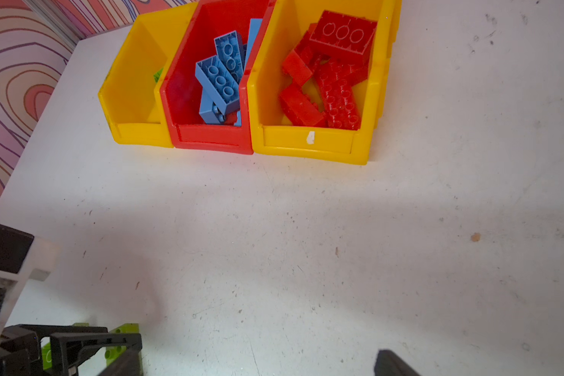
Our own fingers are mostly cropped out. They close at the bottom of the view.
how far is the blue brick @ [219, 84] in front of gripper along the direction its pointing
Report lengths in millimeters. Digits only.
300

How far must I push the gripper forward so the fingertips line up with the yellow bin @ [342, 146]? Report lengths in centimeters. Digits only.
18.2

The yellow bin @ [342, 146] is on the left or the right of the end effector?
right

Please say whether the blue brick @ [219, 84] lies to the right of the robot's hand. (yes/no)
no

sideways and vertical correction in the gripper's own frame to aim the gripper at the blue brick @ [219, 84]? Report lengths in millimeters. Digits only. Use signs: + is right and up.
[-41, 84]

